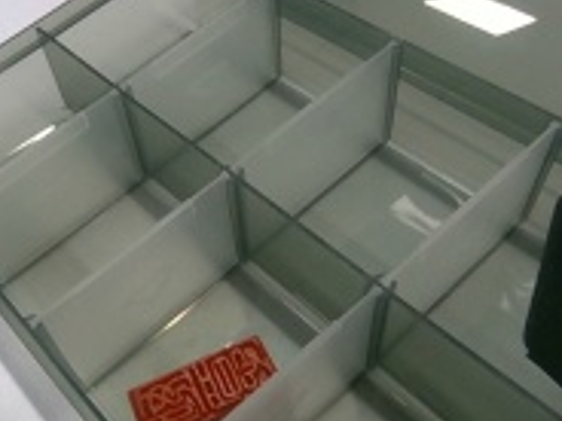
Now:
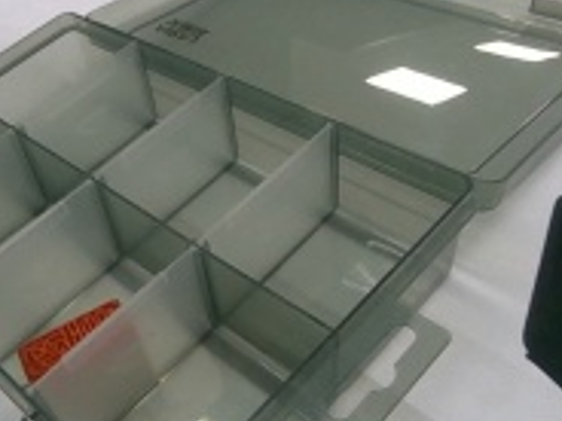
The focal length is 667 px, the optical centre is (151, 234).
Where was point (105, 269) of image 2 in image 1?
[223, 275]
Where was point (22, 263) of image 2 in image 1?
[134, 277]
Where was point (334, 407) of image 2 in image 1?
out of view
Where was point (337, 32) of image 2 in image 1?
out of view
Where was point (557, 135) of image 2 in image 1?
out of view
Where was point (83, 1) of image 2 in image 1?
out of view
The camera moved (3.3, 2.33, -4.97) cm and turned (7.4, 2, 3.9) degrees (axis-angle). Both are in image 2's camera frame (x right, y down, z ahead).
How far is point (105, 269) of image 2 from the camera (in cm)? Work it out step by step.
In image 1: (223, 275)
Lens distortion: small
With the camera's turn undone = (223, 275) rotated by (-7.4, -2, -3.9) degrees = (206, 358)
Disparity in x = 206 − 105 = 101 px
Pixels from centre = 206 − 151 = 55 px
Depth = (focal length × move right − pixels from centre × move ahead) ÷ disparity = (667 × 3.3 − 55 × (-4.97)) ÷ 101 = (2201.1 − (-273.35)) ÷ 101 = 2474.45 ÷ 101 = 24.5 cm
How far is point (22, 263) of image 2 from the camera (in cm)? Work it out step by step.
In image 1: (134, 277)
Lens distortion: small
With the camera's turn undone = (134, 277) rotated by (-7.4, -2, -3.9) degrees = (116, 367)
Disparity in y = 367 − 263 = 104 px
Pixels from centre = 367 − 234 = 133 px
Depth = (focal length × move down − pixels from centre × move ahead) ÷ disparity = (667 × 2.33 − 133 × (-4.97)) ÷ 104 = (1554.11 − (-661.01)) ÷ 104 = 2215.12 ÷ 104 = 21.3 cm
